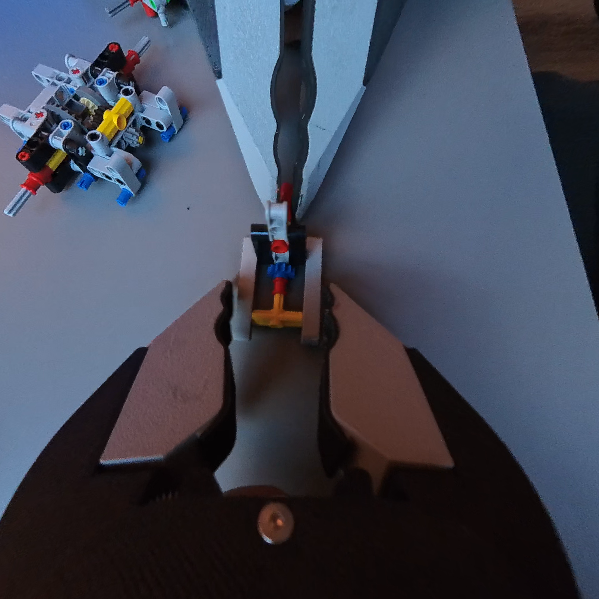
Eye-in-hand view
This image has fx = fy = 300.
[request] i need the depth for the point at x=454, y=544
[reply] Approximately 4.7 centimeters.
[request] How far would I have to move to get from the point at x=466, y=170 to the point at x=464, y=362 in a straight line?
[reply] Around 10.8 centimeters, point to point.
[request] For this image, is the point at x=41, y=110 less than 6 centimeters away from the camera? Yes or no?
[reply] No
